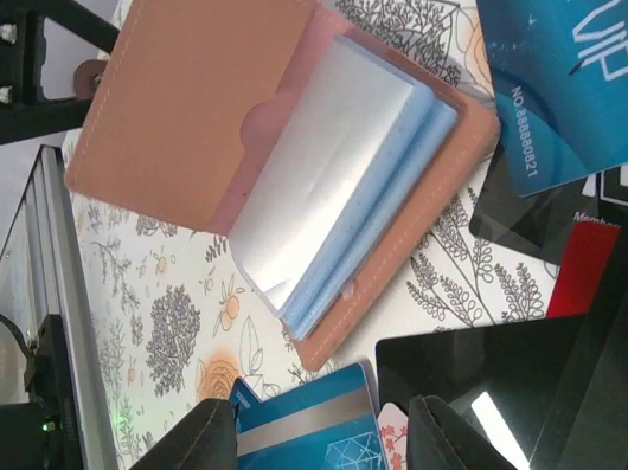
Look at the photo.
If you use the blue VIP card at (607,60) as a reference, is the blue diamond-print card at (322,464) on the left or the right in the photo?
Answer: left
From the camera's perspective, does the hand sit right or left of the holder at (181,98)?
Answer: right
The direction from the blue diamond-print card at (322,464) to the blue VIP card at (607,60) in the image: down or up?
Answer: up
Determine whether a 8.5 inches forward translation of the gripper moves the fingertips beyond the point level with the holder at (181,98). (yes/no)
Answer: yes
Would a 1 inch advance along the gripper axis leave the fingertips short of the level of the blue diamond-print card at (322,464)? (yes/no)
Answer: yes
